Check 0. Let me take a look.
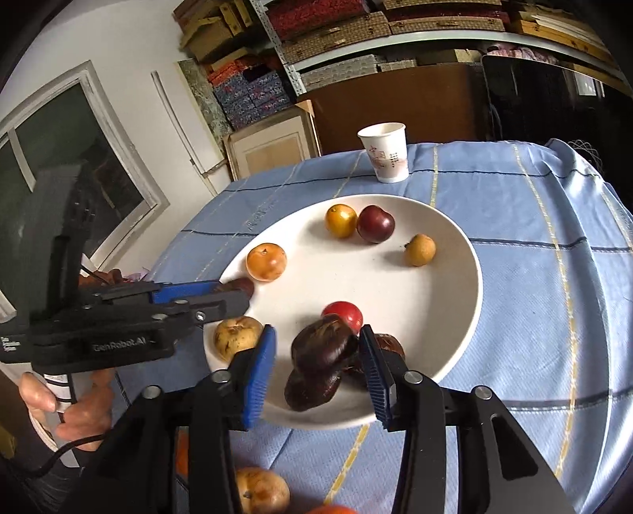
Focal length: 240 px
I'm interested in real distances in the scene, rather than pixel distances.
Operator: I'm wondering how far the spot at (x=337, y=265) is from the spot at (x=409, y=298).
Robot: 0.087 metres
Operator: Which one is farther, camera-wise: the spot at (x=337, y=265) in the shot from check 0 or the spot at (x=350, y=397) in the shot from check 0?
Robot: the spot at (x=337, y=265) in the shot from check 0
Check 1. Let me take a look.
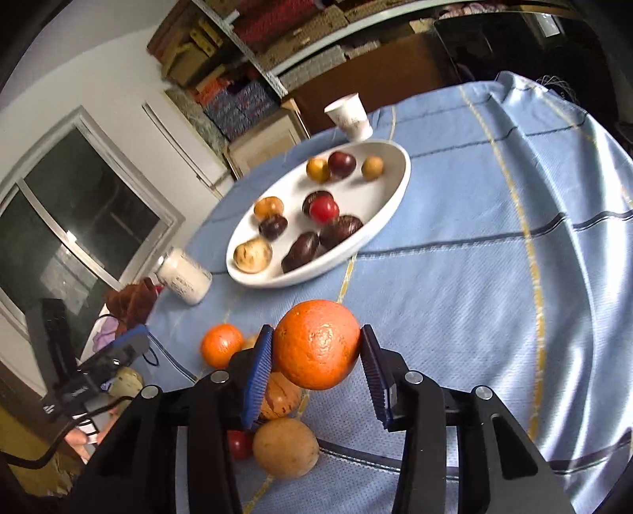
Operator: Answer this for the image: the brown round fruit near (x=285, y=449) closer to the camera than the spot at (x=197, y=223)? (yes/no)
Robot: yes
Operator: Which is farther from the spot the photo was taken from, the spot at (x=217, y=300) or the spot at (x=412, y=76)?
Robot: the spot at (x=412, y=76)
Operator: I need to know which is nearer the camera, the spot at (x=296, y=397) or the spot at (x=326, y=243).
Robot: the spot at (x=296, y=397)
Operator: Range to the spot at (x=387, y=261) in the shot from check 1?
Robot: 0.204 metres
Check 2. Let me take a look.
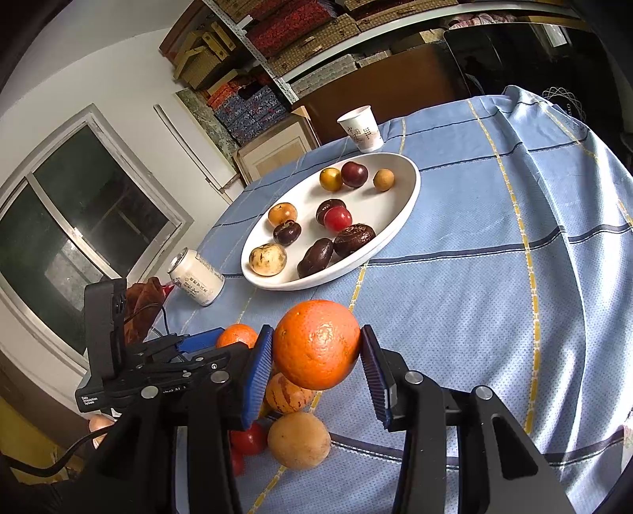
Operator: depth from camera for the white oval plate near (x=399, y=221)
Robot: 0.203 metres
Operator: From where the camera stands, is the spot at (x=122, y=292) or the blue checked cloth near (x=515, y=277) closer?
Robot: the blue checked cloth near (x=515, y=277)
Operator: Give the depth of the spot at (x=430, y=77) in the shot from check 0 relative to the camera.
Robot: 0.713 metres
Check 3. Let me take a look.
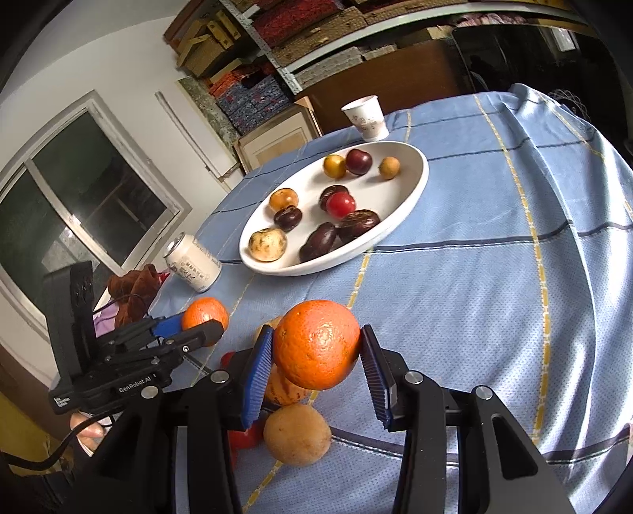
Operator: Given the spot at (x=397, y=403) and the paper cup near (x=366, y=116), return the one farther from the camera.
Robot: the paper cup near (x=366, y=116)
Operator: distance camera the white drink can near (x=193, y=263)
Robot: 0.335 metres
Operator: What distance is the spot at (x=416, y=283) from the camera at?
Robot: 0.184 metres
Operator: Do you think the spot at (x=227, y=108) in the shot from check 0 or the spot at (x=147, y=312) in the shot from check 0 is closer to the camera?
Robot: the spot at (x=147, y=312) in the shot from check 0
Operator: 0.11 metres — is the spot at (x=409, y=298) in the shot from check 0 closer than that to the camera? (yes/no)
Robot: no
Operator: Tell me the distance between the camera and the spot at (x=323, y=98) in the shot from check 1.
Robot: 1.058 metres
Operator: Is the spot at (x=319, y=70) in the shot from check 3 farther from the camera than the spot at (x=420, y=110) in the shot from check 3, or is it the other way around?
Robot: the spot at (x=319, y=70) in the shot from check 3
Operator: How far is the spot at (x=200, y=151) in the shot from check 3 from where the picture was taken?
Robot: 1.350 metres
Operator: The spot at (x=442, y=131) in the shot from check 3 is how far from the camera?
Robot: 0.323 metres
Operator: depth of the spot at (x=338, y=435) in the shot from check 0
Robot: 0.144 metres
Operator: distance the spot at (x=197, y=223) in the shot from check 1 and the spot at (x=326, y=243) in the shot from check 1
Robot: 1.464 metres
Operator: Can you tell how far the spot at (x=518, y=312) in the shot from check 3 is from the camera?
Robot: 0.121 metres
